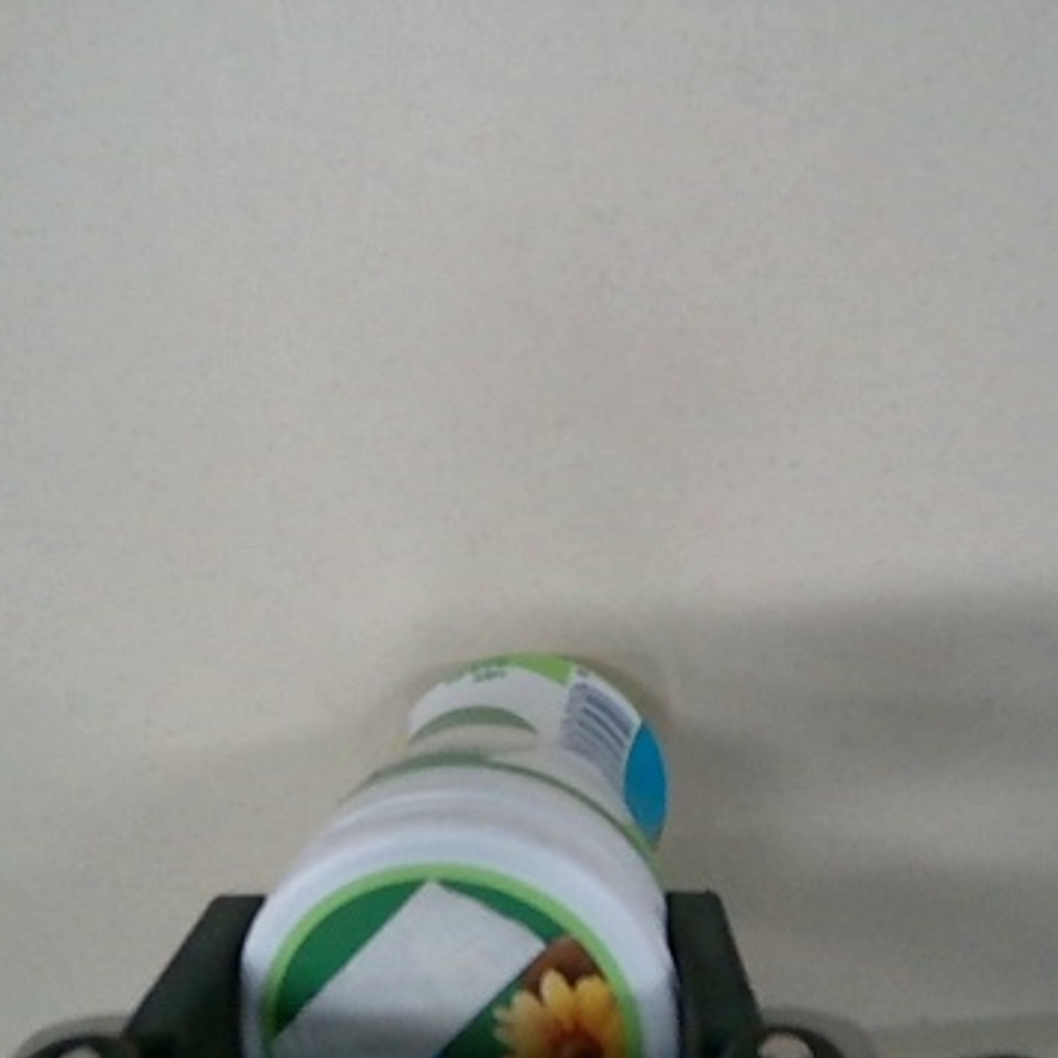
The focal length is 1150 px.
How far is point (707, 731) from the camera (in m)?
0.222
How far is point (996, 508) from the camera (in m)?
0.212
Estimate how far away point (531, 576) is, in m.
0.222
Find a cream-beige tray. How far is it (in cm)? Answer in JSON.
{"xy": [469, 272], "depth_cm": 21.7}
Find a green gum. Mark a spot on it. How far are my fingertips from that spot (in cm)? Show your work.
Where the fingertips would meet: pixel (469, 936), depth ≈ 15.5 cm
Green gum: pixel (469, 990), depth ≈ 13.3 cm
Ahead = object depth - fingertip depth = 13.3 - 15.5 = -2.2 cm
Right of the fingertips ≈ 0.1 cm
Down from the fingertips ≈ -0.1 cm
Straight-line distance = √(ahead² + right² + down²) = √((-2.2)² + 0.1² + (-0.1)²) = 2.2 cm
